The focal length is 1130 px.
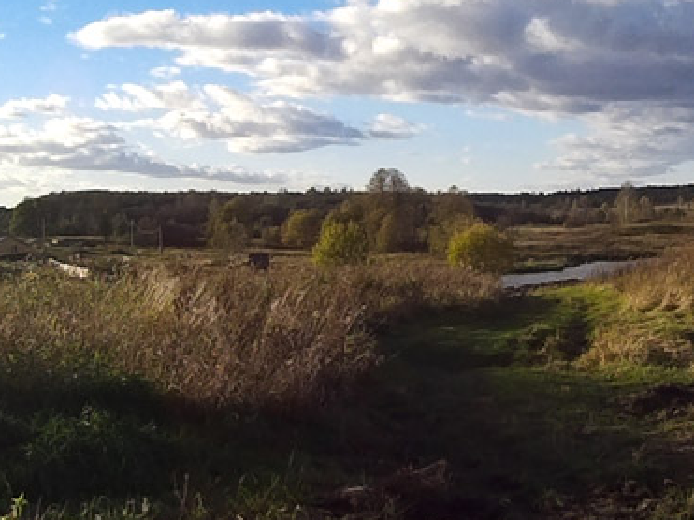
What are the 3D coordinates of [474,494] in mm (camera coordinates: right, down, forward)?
(961, 1717, 8444)

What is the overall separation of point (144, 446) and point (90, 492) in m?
0.84

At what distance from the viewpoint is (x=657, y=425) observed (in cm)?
1064

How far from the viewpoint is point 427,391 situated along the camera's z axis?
46.8 ft

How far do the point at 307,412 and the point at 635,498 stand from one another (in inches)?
149

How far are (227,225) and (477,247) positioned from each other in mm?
10794

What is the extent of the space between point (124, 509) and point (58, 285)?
23.0 feet

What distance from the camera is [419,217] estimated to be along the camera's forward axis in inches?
1835

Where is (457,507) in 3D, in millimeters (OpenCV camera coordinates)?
(797, 1720, 8041)

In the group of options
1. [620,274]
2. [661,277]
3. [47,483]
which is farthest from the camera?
[620,274]

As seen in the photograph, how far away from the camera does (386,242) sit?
138 ft

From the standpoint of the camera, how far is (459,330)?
22.1m

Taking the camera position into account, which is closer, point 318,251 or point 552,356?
point 552,356

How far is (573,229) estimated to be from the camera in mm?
77461

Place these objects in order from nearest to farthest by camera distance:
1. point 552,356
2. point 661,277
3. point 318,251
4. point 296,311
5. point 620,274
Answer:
point 296,311 < point 552,356 < point 661,277 < point 620,274 < point 318,251

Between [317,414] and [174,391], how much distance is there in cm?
143

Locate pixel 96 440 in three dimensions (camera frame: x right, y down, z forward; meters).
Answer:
(-1.80, 1.31, 8.93)

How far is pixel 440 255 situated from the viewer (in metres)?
38.4

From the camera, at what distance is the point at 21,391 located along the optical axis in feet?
33.6

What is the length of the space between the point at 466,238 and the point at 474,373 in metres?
17.7

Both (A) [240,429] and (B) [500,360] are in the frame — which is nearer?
(A) [240,429]

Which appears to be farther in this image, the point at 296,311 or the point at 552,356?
the point at 552,356

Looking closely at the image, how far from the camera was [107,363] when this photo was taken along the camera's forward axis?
11233 millimetres
